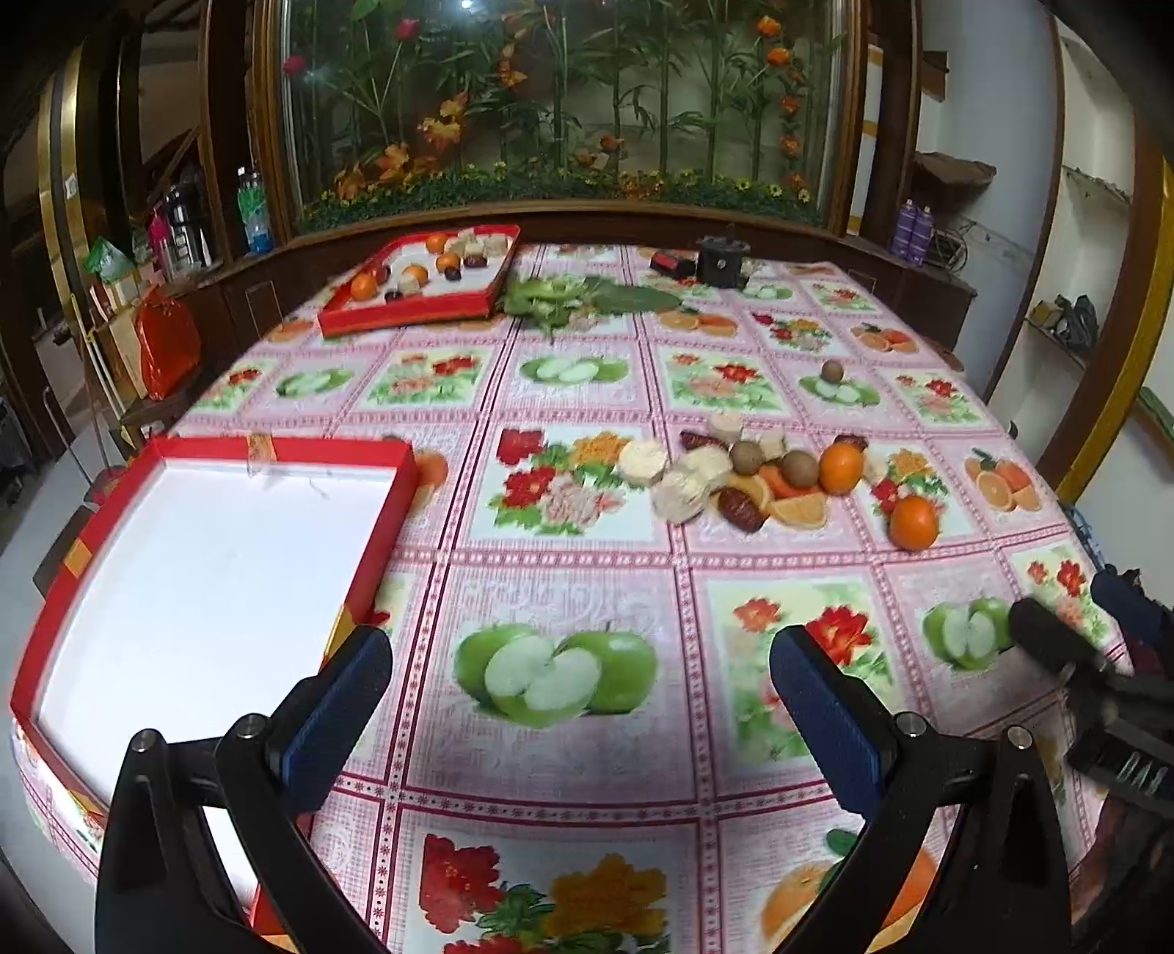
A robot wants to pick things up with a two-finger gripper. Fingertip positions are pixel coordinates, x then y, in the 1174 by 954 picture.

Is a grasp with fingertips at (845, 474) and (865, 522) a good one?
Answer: No

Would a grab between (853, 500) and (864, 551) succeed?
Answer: No

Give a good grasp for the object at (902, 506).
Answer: [[877, 492], [939, 579]]

